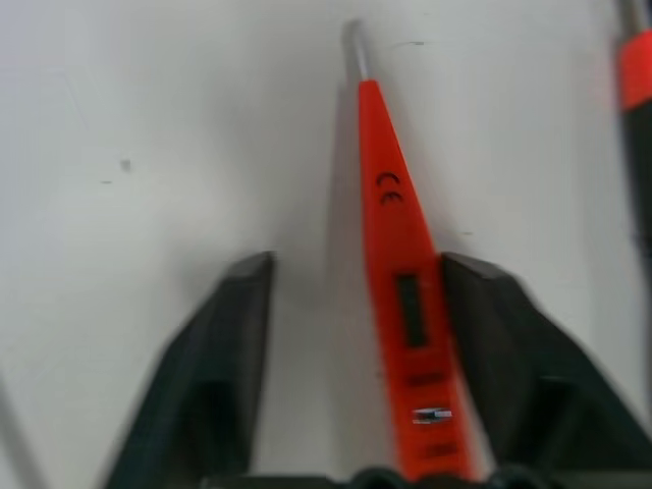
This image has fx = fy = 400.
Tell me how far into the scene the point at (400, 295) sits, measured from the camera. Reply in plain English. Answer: I'd estimate 9.3 centimeters.
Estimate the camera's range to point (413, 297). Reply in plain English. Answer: Approximately 9.3 centimeters.
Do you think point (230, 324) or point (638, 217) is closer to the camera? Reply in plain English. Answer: Point (230, 324), it seems.
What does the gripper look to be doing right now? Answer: It looks to be lining up to grasp the slim red-orange tool, or just letting go of it.
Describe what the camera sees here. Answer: A slim, tapered red-orange tool with a thin metal tip lies on a scuffed white surface, between two dark gripper fingers. Part of another tool, with a red and black handle and a metal shaft, shows at the right edge. The view is a bit blurry, especially the fingers up close.
